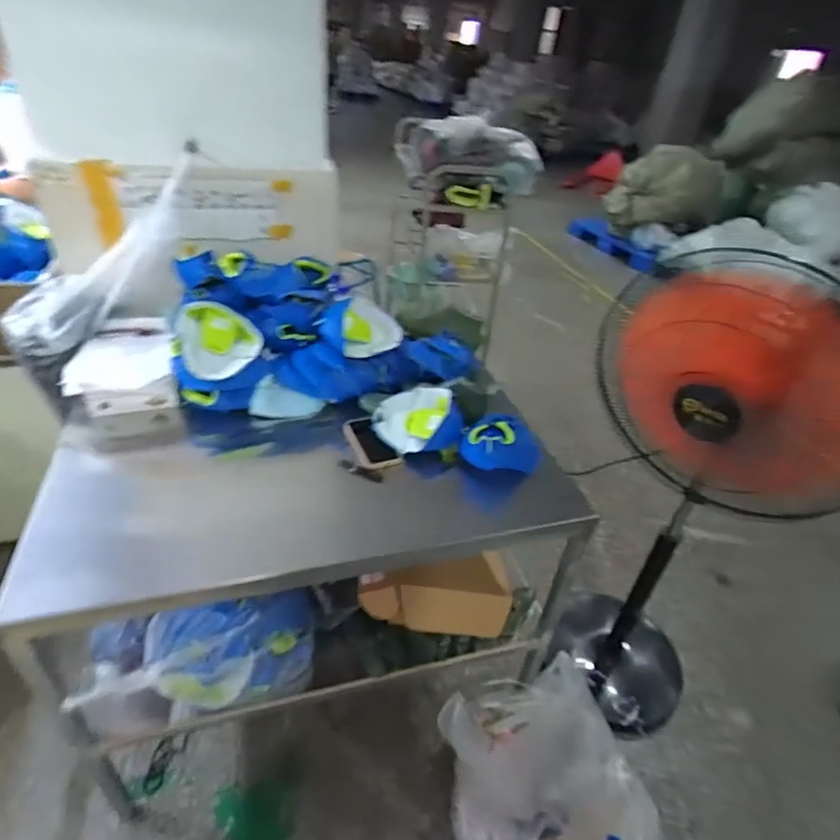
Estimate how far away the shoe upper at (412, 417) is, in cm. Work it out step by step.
Opposite edges: (371, 421), (463, 421)
Actual span ≈ 20.2 cm
Span in pixels = 463 − 371 = 92 px
Focal length ≈ 530 px
Distance from the camera = focal length × actual span ÷ span in pixels = 530 × 20.2 ÷ 92 = 116.4 cm
